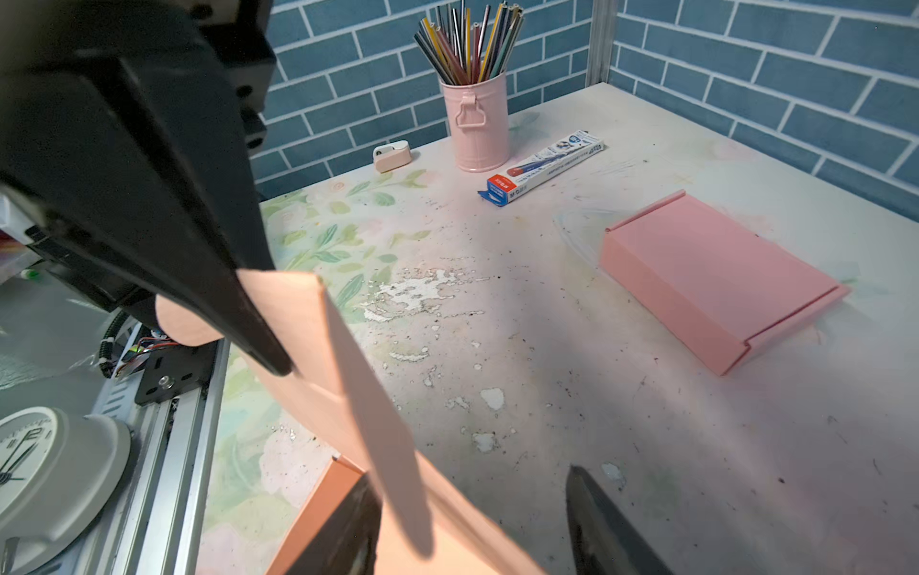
Could you check whether the gripper is right or left of the pencil carton @ (509,184) in this image? -> Left
Relative to the camera, is the pink paper box @ (725,288) closer or farther than the pencil carton @ (509,184)? -> Closer
Keeping the pink paper box @ (725,288) where it is, which way must the pencil carton @ (509,184) be moved to reach it, right or left? -> Right
To put the pink paper box @ (725,288) at the pencil carton @ (509,184), which way in the frame must it move? Answer with up or down. -> Up
